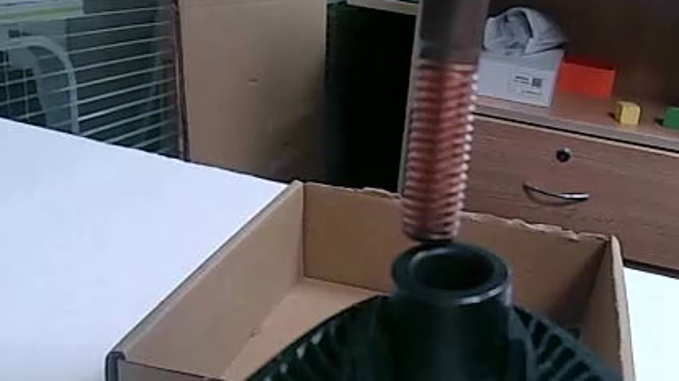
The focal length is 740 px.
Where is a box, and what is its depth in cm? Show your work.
Location: (519, 79)
Endpoints: (520, 56), (520, 102)
Span in the image = 102 − 56 = 46 px
Physical span ≈ 6.8 cm
Distance = focal length × physical span / span in the image = 740 × 6.8 / 46 = 109.4 cm
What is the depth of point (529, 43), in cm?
116.1
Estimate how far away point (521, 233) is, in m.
0.323
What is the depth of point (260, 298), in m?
0.300
